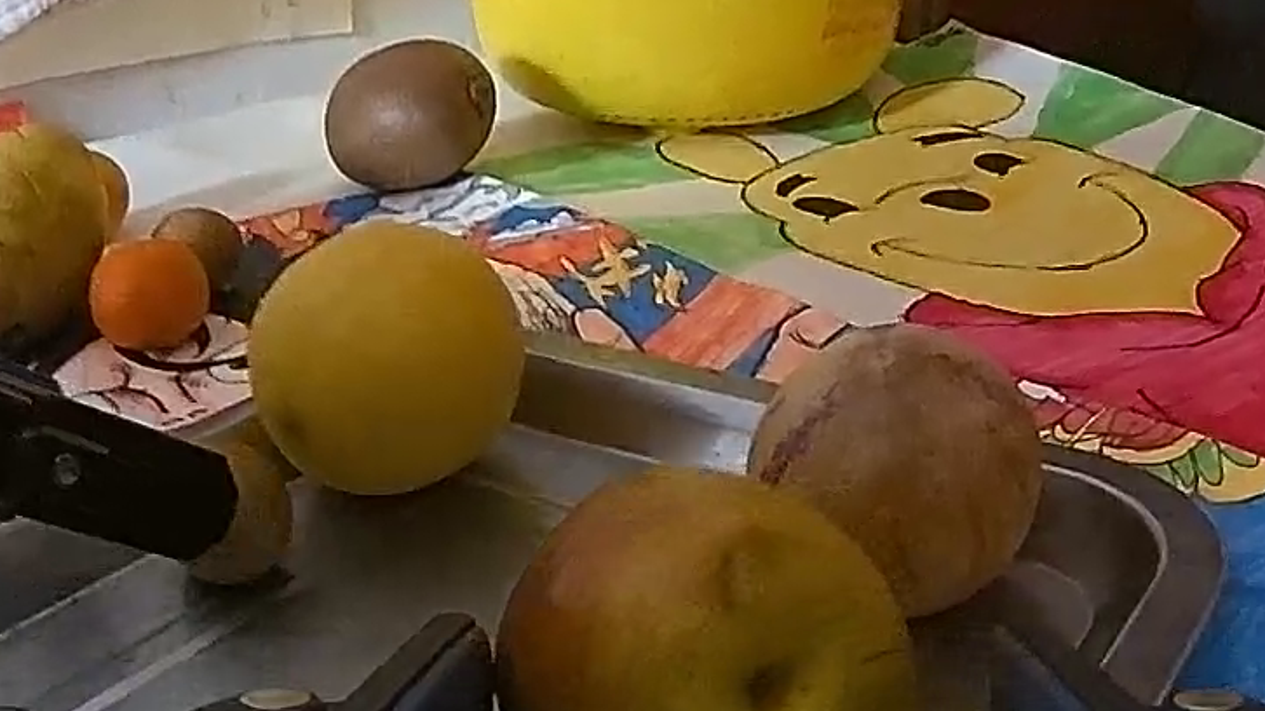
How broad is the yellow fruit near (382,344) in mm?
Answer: 55
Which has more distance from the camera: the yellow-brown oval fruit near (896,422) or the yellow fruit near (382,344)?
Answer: yellow fruit
